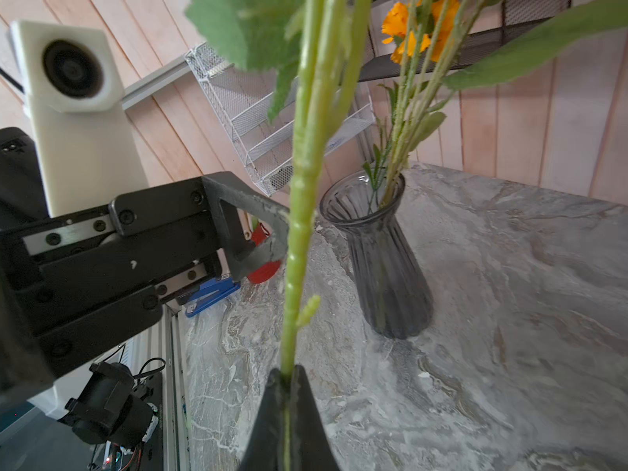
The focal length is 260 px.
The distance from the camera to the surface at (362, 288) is 37.6 cm.
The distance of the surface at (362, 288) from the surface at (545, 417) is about 21.2 cm.
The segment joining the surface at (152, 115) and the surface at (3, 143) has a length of 49.3 cm.
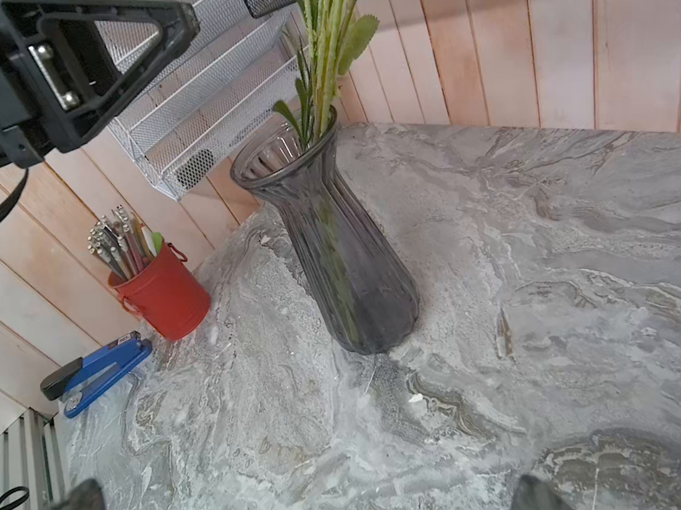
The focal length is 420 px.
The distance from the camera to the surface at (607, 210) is 42.7 cm.
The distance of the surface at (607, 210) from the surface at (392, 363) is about 25.3 cm.
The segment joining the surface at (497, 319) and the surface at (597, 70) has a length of 29.5 cm.
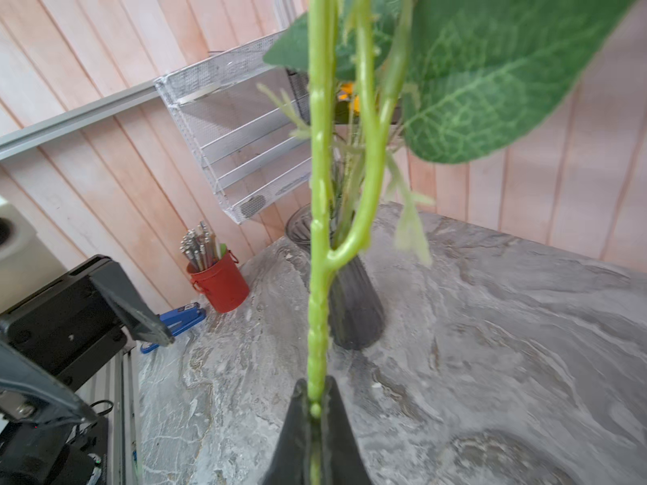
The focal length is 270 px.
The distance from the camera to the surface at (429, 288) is 49.2 cm.
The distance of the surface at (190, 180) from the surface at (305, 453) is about 71.4 cm.
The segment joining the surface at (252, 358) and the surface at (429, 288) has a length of 34.4 cm.
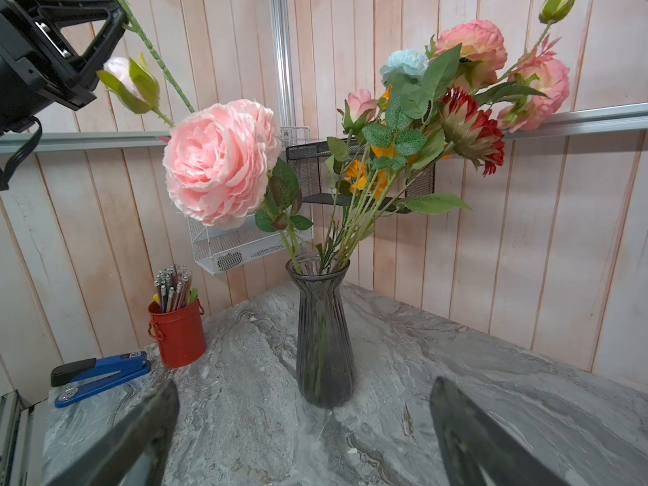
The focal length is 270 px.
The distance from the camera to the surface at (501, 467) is 6.6 cm.
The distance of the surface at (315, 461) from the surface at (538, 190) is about 53.4 cm.
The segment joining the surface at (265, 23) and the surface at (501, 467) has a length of 97.6 cm.
